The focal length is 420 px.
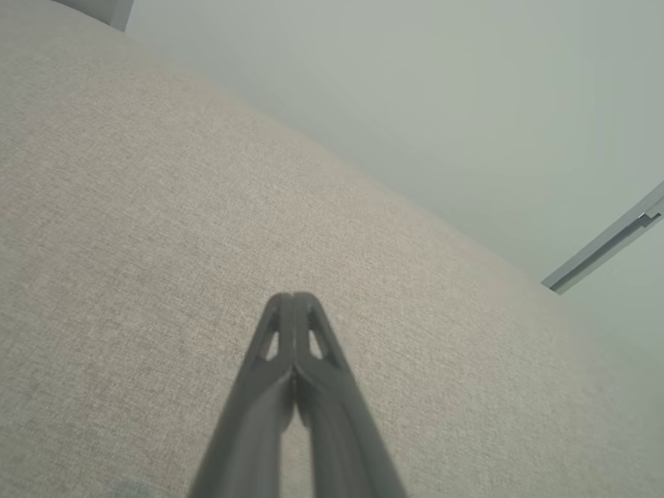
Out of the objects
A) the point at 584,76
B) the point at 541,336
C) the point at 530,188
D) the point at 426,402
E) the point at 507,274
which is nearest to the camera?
the point at 426,402

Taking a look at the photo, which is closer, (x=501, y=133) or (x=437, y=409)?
(x=437, y=409)

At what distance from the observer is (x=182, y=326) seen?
0.20 m

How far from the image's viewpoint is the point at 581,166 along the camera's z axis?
79.5 centimetres

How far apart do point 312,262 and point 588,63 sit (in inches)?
26.44

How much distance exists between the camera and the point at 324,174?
41.4cm

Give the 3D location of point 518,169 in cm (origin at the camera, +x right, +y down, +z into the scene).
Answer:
(34.6, -14.7, 80.7)

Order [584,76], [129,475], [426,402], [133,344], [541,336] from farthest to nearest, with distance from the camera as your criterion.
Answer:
[584,76] > [541,336] > [426,402] > [133,344] > [129,475]

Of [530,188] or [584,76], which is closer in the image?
[584,76]

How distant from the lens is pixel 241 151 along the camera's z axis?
35.3 centimetres

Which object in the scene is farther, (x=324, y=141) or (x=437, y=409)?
(x=324, y=141)

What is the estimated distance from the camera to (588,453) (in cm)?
30.6

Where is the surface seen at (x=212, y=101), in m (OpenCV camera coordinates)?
(-0.116, -0.143, 0.404)

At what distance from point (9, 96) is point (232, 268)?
17.9 centimetres

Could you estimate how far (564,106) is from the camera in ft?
2.44

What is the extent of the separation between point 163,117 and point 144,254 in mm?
158

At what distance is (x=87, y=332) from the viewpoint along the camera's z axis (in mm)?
169

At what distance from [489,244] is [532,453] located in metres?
0.67

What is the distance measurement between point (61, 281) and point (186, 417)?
84 mm

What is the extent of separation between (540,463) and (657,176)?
752 mm

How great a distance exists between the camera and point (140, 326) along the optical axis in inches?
7.28

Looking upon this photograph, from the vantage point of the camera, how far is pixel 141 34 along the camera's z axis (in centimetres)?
72.1

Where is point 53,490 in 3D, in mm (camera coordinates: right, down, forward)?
(-96, 83, 129)
